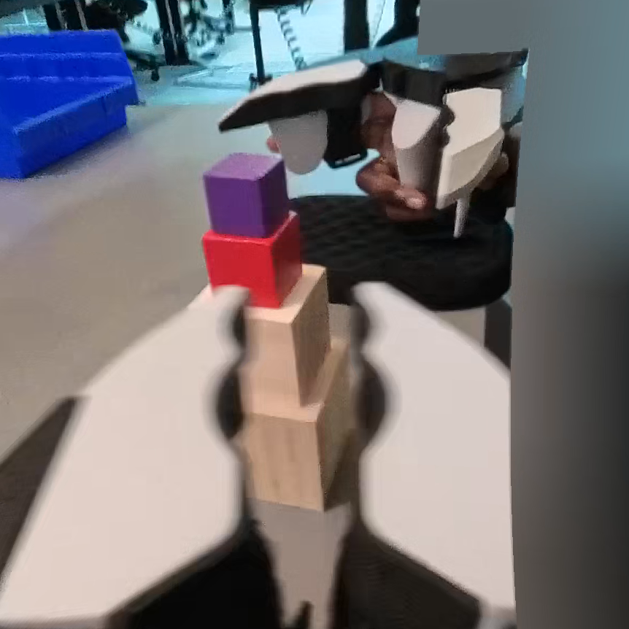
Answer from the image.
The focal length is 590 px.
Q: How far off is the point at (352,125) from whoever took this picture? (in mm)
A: approximately 353 millimetres
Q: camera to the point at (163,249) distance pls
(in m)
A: approximately 0.439 metres
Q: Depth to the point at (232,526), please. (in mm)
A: approximately 72 millimetres
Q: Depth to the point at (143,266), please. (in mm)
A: approximately 419 millimetres
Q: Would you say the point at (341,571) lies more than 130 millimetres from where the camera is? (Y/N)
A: Y
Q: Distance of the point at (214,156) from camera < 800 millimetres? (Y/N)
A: Y
